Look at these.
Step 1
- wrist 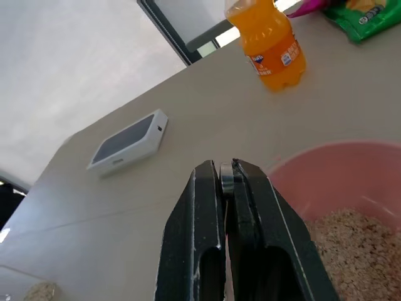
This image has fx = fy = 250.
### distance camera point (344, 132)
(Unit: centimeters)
about 23.8 cm

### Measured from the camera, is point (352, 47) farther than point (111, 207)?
no

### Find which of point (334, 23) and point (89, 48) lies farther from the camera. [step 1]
point (89, 48)

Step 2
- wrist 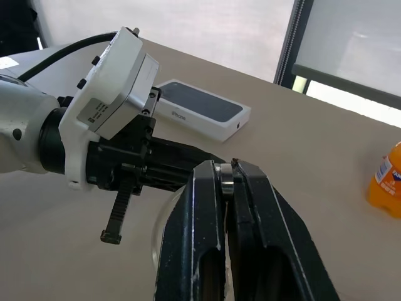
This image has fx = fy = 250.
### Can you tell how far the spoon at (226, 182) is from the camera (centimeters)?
about 7.6 cm

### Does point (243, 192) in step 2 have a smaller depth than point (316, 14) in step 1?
yes

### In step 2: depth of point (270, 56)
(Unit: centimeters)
about 76.9 cm

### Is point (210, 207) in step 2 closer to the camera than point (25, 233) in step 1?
yes

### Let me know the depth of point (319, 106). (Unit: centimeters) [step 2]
about 51.0 cm

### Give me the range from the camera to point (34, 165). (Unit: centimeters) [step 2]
about 17.7 cm

